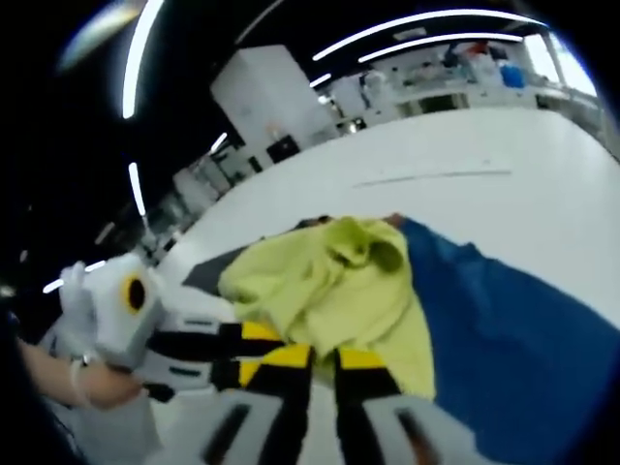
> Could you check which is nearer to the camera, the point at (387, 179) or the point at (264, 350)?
point at (264, 350)
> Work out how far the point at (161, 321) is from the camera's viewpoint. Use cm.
13.1
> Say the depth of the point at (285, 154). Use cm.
243.4
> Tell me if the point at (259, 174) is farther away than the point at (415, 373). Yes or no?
yes
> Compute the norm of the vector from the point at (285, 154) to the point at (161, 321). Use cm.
266.8
